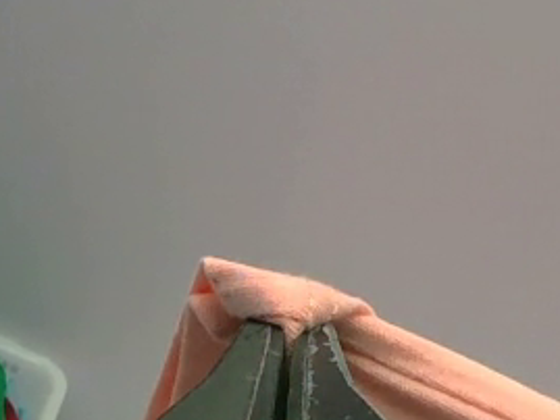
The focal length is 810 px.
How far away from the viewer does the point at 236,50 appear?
66.2 centimetres

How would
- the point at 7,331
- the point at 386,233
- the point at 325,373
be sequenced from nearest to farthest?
the point at 325,373 < the point at 386,233 < the point at 7,331

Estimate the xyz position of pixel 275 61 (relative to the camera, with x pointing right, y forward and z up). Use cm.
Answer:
(-0.3, 66.3, 12.1)

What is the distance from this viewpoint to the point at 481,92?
0.656 metres

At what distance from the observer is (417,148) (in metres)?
0.682

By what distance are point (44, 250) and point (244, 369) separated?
0.675m

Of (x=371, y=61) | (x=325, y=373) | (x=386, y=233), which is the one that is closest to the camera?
(x=325, y=373)

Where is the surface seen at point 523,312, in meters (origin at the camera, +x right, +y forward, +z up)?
(0.226, 0.739, -0.095)

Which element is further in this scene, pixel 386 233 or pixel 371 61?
pixel 386 233

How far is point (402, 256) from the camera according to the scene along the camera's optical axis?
72.5 centimetres

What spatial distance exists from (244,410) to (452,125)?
0.600 m

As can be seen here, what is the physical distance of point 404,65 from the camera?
2.143 ft

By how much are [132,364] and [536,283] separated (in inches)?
15.31

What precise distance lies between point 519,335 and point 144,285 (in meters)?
0.352

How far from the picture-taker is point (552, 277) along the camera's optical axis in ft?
2.369

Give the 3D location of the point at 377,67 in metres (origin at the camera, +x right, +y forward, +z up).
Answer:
(0.080, 0.656, 0.116)

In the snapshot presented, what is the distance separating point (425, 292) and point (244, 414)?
2.164 feet

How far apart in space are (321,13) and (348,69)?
1.99 inches

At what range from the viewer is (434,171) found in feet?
2.262

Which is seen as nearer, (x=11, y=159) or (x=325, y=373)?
(x=325, y=373)

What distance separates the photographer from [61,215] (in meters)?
0.737

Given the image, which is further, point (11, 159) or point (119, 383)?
point (119, 383)

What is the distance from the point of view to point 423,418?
0.142m
